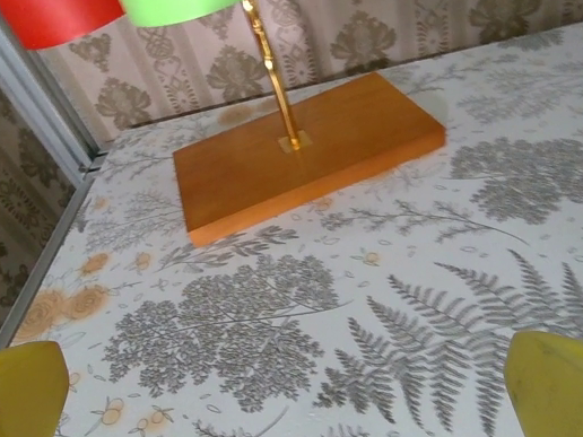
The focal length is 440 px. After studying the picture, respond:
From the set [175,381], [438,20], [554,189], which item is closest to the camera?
[175,381]

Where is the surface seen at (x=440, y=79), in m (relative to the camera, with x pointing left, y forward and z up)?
(-0.142, 0.419, 0.133)

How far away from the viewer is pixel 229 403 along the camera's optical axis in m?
0.244

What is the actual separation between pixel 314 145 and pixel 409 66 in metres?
0.165

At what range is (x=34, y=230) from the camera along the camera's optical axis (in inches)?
18.25

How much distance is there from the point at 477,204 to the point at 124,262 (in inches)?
10.46

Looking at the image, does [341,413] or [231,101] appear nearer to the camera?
[341,413]

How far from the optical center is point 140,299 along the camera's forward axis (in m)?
0.314

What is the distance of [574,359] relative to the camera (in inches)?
3.05

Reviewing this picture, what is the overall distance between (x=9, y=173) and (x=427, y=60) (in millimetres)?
449

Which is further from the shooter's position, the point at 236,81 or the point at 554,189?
the point at 236,81

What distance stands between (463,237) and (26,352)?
10.06 inches

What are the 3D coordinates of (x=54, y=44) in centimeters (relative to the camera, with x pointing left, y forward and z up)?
(12.5, 22.2, 9.2)

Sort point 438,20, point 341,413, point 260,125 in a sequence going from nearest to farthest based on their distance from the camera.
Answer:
point 341,413, point 260,125, point 438,20

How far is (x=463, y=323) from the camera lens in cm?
24.3

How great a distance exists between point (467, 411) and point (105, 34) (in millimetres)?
469

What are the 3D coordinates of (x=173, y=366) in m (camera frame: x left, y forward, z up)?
(0.072, 0.269, -0.090)

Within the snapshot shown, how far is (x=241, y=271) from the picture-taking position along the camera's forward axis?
310mm

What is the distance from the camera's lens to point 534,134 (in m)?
0.333

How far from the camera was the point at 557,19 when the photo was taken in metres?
0.442

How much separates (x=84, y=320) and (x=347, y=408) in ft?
0.652

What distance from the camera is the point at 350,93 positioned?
0.408 m

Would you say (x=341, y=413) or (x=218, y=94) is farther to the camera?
(x=218, y=94)
